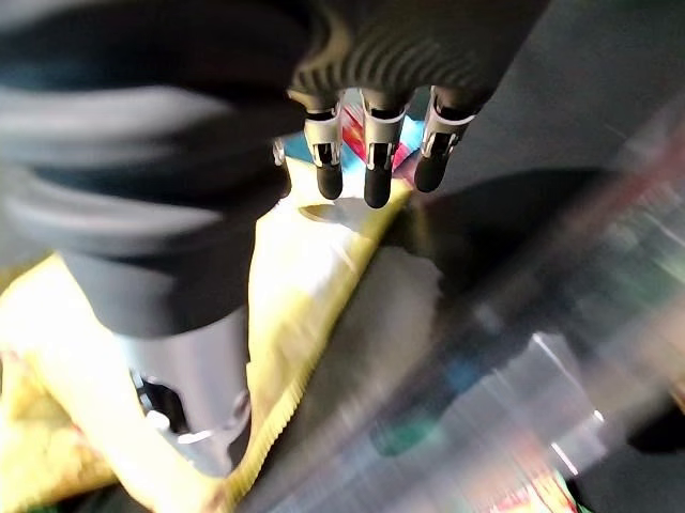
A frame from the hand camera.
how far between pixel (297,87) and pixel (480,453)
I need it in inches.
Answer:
Roughly 6.2in
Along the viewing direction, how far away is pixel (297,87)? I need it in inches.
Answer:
Roughly 2.9in
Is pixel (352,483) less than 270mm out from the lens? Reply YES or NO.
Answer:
YES
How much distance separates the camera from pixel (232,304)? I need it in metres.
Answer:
Roughly 0.073m
